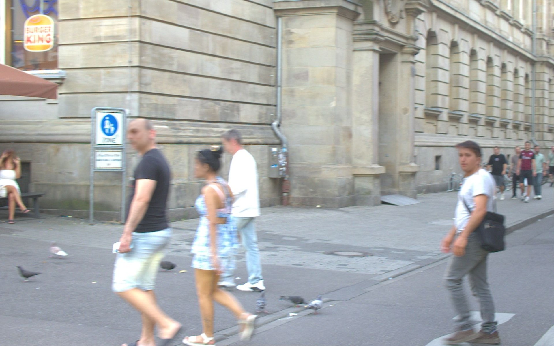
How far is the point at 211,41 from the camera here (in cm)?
2045

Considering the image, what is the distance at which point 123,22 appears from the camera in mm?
18336

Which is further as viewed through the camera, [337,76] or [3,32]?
[337,76]

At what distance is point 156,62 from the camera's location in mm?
18398

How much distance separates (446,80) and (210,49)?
53.5 feet

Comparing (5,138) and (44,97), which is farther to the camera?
(5,138)

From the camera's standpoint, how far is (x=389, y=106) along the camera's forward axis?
2743cm

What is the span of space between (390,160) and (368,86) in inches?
143

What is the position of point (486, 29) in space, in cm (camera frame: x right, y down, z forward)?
(859, -565, 4012)

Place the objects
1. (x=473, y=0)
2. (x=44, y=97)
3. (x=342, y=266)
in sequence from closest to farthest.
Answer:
1. (x=342, y=266)
2. (x=44, y=97)
3. (x=473, y=0)

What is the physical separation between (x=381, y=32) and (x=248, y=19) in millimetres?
3817

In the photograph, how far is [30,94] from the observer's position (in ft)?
54.0

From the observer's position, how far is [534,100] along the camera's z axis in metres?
53.3

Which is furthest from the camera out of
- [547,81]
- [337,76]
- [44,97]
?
[547,81]

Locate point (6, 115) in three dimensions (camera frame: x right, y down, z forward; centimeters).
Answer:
(-533, -106, 1960)

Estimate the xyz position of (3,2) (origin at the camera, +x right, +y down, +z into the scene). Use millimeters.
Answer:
(-5451, -3318, 19804)

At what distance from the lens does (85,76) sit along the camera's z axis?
739 inches

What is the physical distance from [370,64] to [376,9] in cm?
132

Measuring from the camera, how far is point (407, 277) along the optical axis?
12986mm

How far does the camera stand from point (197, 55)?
19.9 meters

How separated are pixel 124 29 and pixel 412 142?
11441 mm

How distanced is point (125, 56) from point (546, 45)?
40.0 meters

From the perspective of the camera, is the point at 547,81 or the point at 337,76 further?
the point at 547,81
